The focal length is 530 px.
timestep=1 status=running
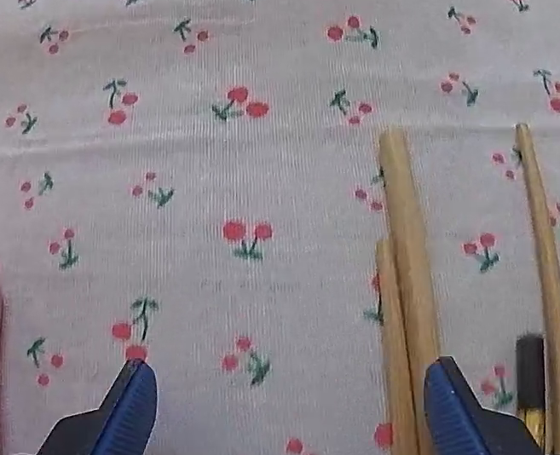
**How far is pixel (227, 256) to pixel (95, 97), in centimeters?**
7.6

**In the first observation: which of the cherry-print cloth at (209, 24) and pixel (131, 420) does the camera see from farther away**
cherry-print cloth at (209, 24)

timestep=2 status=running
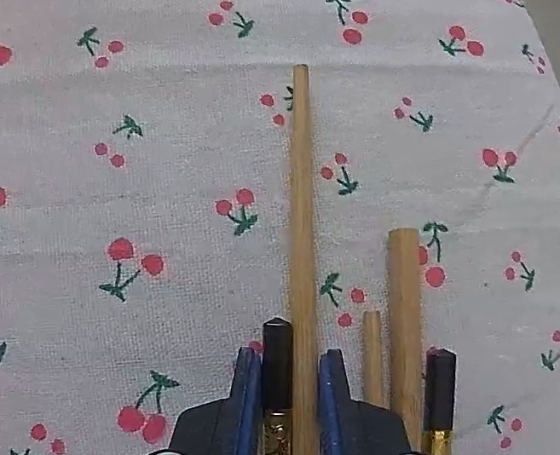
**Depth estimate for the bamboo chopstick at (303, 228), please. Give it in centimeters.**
13.7

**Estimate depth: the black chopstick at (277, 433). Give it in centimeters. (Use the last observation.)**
11.8

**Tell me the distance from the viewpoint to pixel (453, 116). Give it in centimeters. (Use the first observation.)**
16.3

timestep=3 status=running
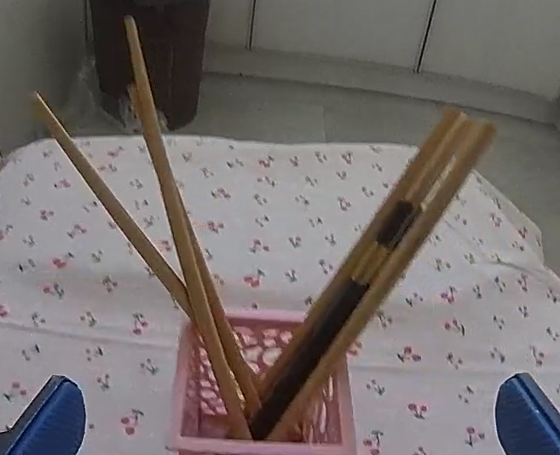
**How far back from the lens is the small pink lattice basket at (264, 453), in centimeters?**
19.7

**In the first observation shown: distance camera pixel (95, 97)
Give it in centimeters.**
17.0

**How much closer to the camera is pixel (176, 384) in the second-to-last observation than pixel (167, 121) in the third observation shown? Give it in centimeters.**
89.7

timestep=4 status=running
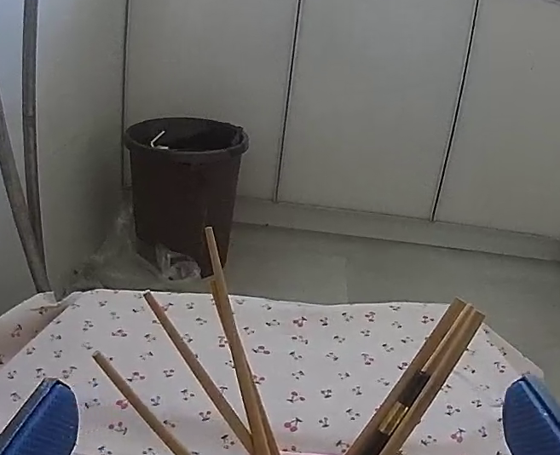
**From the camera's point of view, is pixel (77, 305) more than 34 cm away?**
yes

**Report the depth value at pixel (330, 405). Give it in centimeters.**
46.9

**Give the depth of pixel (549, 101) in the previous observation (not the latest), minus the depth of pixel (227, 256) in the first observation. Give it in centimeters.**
109.9

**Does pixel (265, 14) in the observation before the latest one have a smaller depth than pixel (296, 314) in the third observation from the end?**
no

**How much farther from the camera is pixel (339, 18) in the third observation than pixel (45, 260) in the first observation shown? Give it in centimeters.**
99.0

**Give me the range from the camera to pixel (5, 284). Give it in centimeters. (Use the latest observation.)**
74.1

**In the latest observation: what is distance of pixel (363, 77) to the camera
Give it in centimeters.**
117.9

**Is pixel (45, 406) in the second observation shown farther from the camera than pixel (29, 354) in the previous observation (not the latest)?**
no

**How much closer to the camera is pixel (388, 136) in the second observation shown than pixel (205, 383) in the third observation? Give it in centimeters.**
10.9

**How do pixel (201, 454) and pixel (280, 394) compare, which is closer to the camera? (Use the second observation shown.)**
pixel (201, 454)

